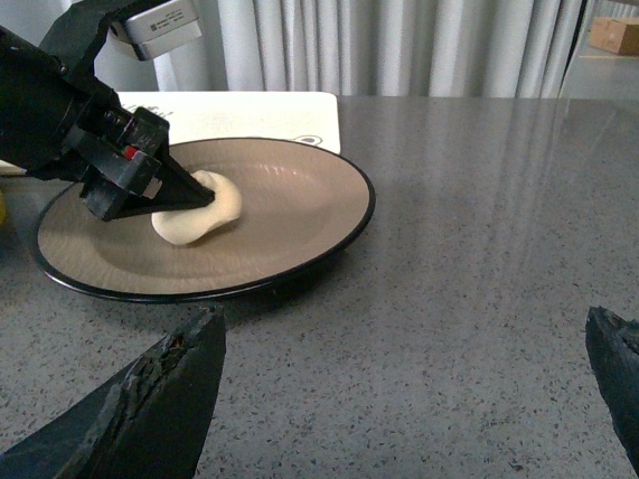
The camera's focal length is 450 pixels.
1. In which direction, right or left, would the bun travel across the frame if it were brought toward the middle?
[A] left [B] right
[B]
2. Suppose the bun moved straight down the image without any sideways drift. Would it end up in the left half of the frame?
[A] no [B] yes
[B]
